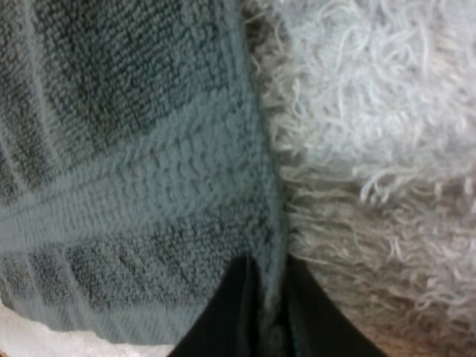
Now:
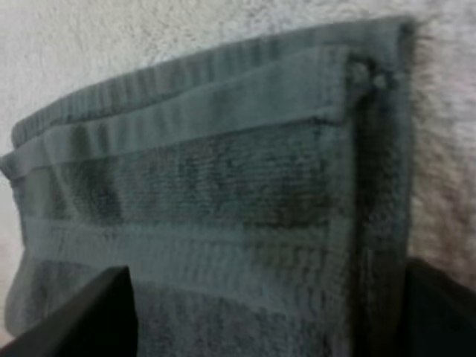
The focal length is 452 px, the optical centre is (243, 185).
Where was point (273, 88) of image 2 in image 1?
out of view
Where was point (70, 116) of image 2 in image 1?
out of view
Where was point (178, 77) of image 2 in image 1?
out of view
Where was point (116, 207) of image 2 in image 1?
out of view
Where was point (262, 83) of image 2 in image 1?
out of view
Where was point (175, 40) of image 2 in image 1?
out of view
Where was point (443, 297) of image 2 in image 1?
on the gripper
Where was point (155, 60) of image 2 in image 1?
out of view
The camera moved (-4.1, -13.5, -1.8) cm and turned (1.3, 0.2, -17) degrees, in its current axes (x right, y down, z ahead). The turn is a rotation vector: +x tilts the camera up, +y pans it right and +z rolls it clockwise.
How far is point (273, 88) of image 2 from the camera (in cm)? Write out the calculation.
Match in image 1: out of view, so can't triangulate
Depth: about 11.6 cm
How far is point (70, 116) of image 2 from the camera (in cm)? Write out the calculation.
Match in image 1: out of view, so can't triangulate
Depth: about 19.6 cm
